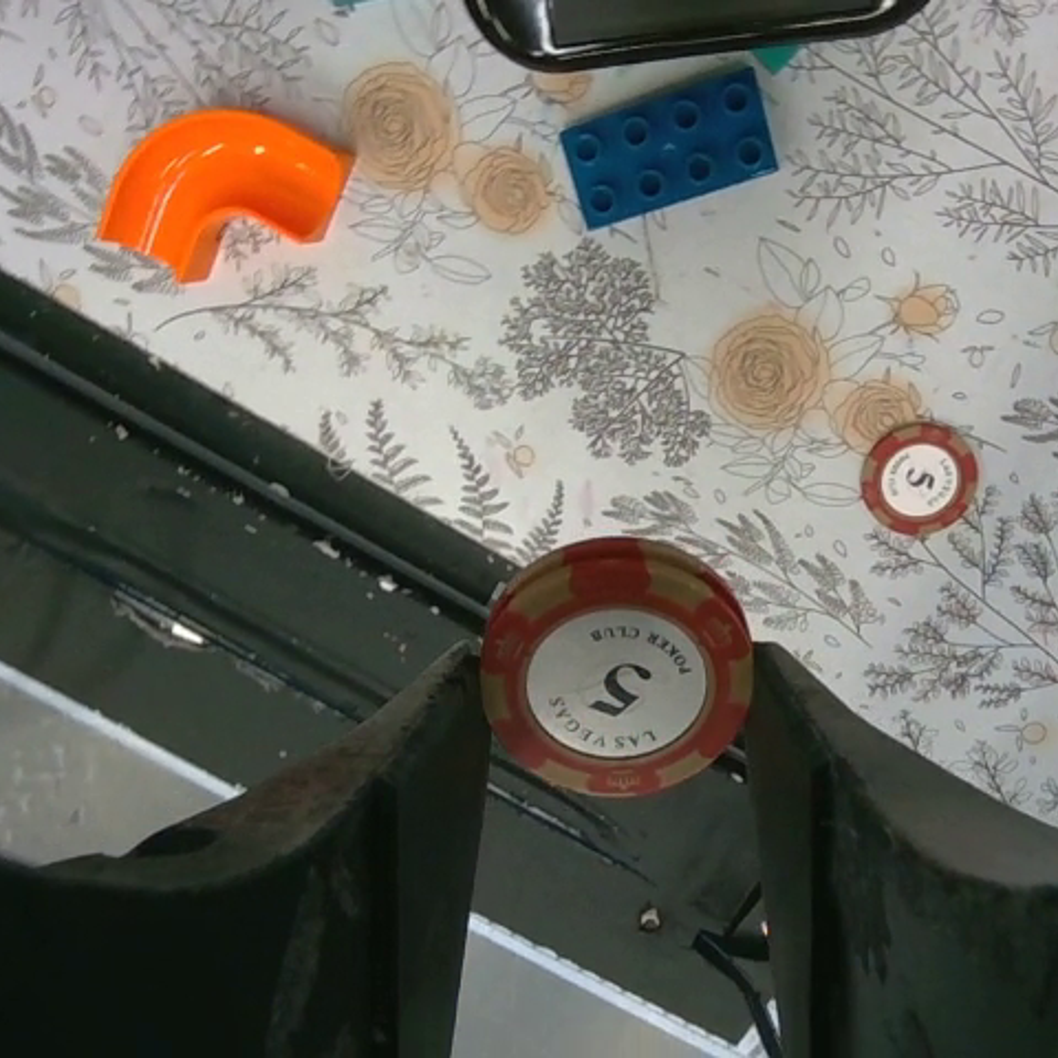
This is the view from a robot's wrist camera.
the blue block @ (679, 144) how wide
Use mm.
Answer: About 32 mm.
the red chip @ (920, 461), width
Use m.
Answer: About 0.040 m.
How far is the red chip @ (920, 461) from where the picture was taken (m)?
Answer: About 0.330 m.
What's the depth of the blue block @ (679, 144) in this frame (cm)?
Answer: About 29.6 cm.
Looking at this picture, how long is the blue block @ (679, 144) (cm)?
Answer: About 6.3 cm.
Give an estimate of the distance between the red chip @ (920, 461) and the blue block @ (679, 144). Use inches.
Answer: About 5.2 in.
